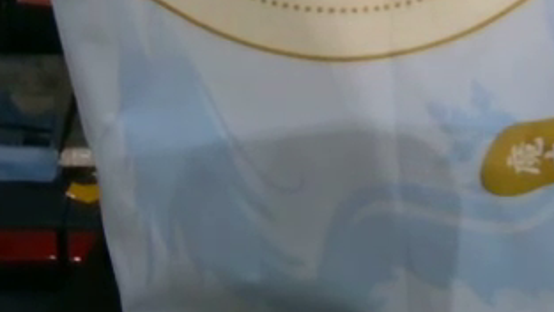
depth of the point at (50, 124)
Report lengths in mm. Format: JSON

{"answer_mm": 751}

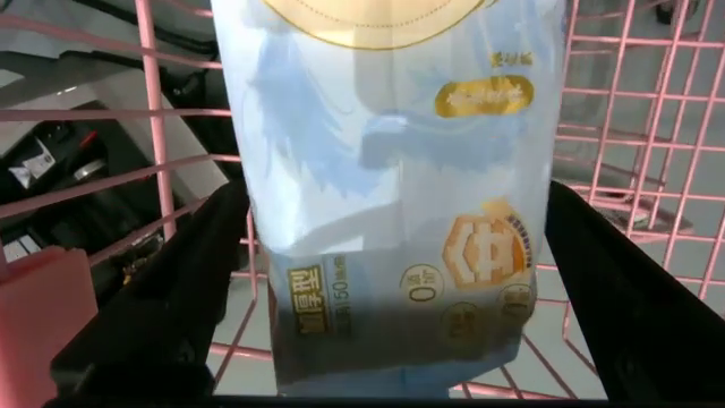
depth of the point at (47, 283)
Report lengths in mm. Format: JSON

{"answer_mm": 106}

